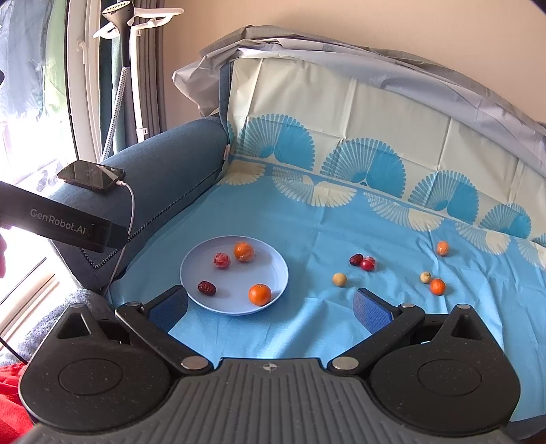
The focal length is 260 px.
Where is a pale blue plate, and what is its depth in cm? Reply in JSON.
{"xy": [273, 273], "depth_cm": 49.0}
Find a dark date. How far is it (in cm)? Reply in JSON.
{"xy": [206, 288], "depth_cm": 42.8}
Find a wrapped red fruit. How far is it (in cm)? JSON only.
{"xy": [222, 260], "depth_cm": 47.9}
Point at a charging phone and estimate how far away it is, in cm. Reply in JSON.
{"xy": [91, 175], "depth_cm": 42.2}
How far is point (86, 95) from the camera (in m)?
0.851
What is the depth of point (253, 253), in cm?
51.2
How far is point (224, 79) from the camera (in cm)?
76.4
